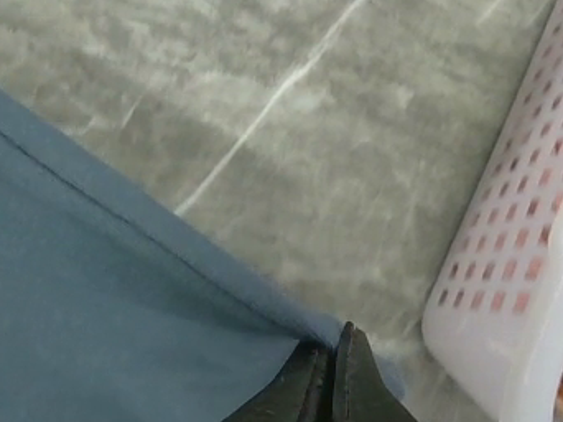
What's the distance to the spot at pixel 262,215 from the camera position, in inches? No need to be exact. The depth is 9 inches.
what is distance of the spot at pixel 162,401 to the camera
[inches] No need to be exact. About 8 inches.
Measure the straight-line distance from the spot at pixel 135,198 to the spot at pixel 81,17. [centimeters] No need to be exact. Close to 6 centimeters.
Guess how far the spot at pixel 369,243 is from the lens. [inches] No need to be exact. Roughly 9 inches.
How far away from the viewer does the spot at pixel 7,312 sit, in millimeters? Close to 192 millimeters.
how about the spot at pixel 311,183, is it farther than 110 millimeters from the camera yes
